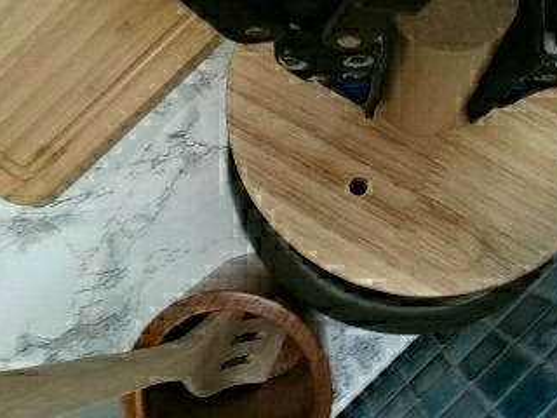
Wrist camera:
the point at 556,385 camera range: 23.5 cm
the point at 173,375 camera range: 23.6 cm
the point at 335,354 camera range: 37.2 cm
